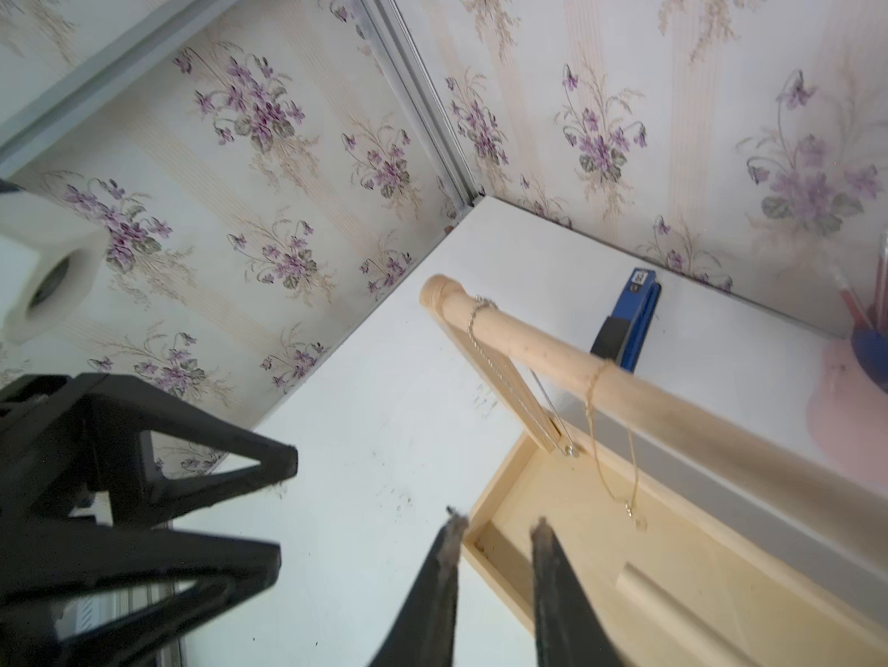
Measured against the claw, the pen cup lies right.
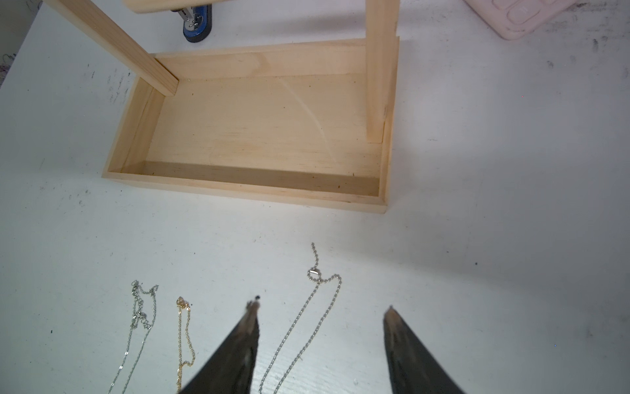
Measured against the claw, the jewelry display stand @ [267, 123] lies left.
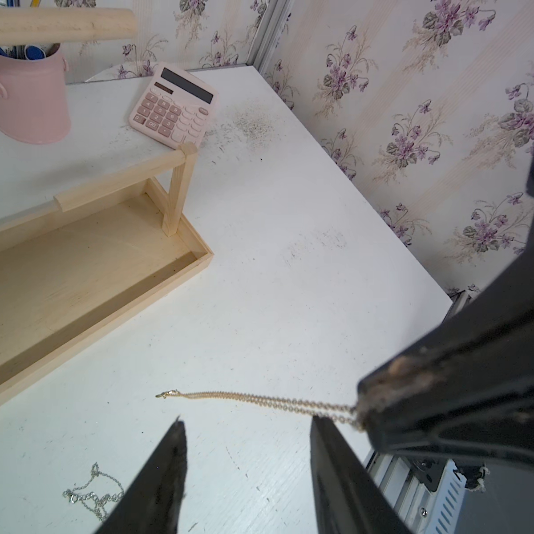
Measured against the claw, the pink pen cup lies left.
